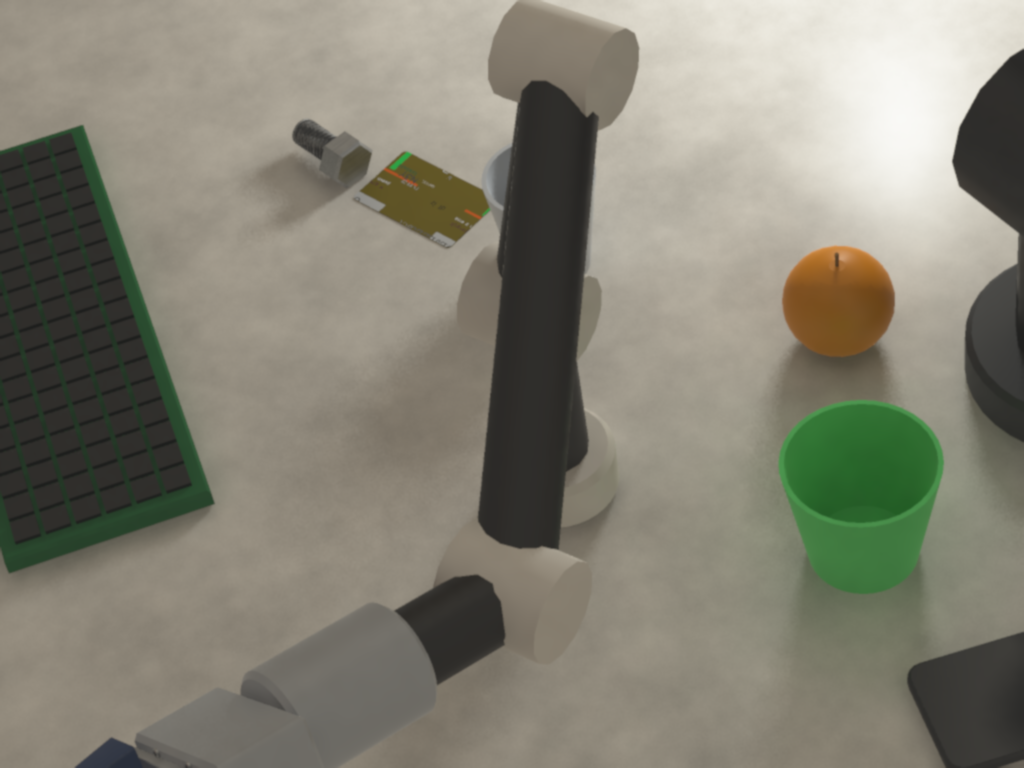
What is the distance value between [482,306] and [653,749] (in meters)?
0.262

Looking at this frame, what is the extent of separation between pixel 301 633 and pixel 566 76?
0.378 metres

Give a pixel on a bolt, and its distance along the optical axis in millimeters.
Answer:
[334,152], 1776 millimeters

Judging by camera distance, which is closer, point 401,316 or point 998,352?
point 998,352

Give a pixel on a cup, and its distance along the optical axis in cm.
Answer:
[862, 485], 155.5 cm

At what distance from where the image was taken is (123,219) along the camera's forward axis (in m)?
1.803

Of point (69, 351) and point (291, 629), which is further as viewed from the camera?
point (69, 351)

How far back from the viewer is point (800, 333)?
5.323ft

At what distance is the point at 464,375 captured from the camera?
167.4 centimetres

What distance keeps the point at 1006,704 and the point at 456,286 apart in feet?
1.542

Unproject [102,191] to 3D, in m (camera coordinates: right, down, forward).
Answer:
(-0.276, -0.130, 1.803)

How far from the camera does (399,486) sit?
1.621 meters

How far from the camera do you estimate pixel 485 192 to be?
1666mm

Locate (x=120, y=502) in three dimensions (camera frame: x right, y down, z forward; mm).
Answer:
(-237, 72, 1616)

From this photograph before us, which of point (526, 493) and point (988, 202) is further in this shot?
point (988, 202)

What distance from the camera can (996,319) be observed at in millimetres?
1606

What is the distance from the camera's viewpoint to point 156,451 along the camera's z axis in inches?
64.56

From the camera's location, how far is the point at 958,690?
1.468m

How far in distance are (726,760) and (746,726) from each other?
0.025 metres
